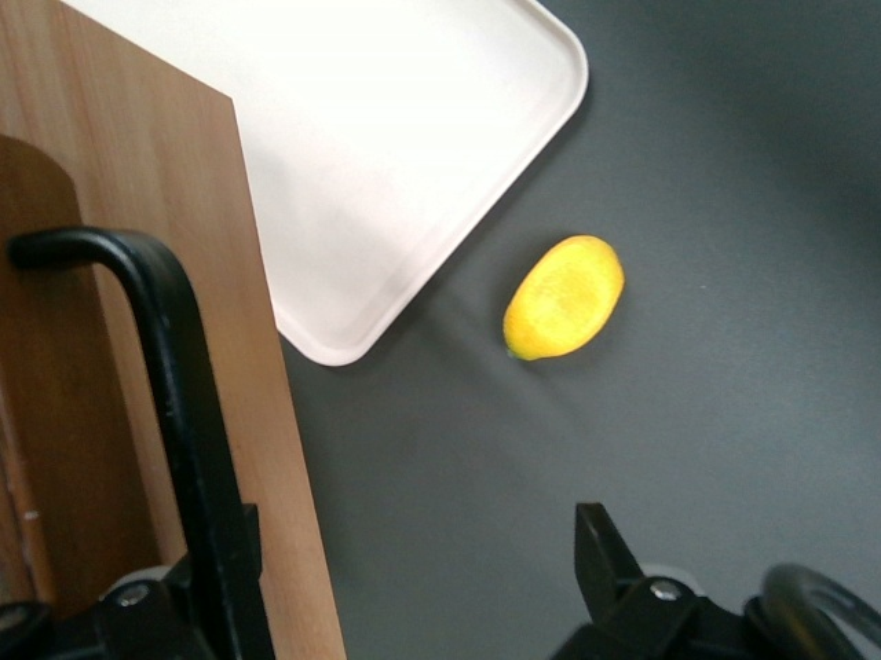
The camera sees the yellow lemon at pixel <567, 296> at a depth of 30.9 cm.
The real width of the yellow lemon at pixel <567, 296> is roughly 5.2 cm.
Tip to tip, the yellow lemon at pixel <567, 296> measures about 8.7 cm.
